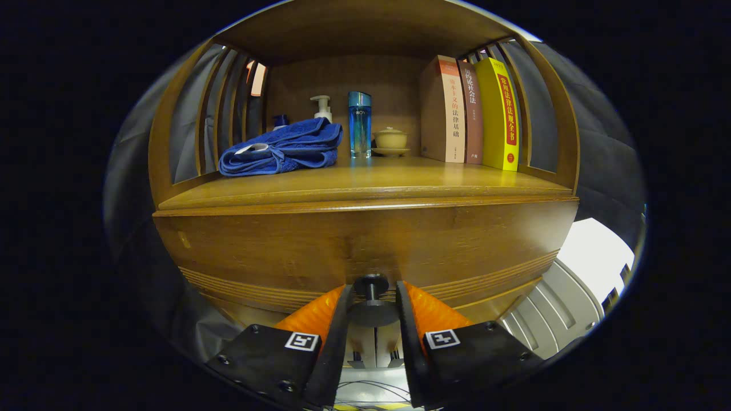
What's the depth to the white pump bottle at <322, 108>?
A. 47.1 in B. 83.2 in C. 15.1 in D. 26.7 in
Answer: C
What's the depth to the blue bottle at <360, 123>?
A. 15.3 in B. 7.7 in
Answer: A
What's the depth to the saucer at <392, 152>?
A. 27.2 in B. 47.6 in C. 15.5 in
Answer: C
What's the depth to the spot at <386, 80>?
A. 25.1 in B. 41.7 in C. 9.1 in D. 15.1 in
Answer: D
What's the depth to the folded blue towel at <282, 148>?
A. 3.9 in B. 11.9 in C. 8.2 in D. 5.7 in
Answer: C
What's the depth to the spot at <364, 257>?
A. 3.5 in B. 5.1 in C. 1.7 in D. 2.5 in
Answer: B
